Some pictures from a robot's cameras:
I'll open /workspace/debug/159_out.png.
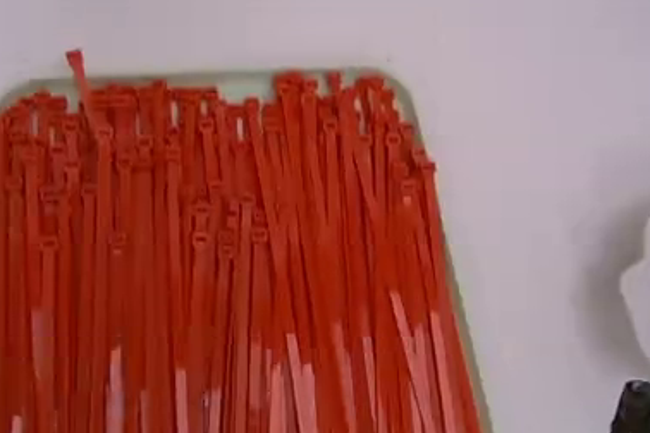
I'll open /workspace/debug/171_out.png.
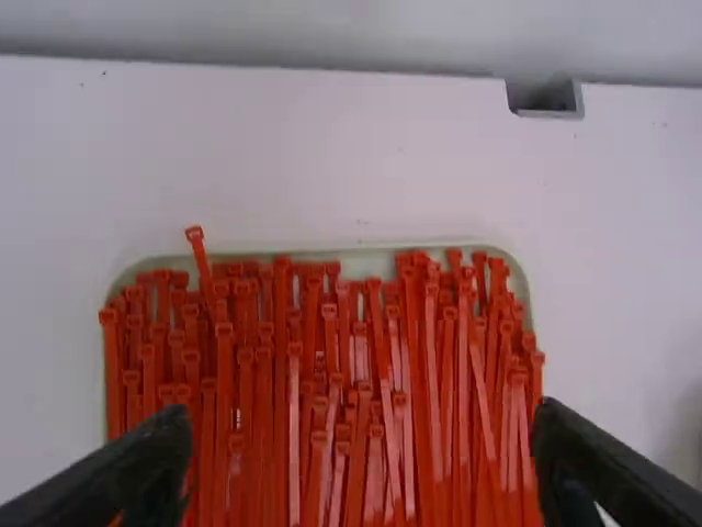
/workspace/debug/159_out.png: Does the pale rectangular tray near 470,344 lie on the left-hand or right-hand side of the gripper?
Right
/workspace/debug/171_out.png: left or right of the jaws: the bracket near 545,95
Right
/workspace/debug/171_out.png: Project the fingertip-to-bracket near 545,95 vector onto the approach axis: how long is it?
31.1 cm
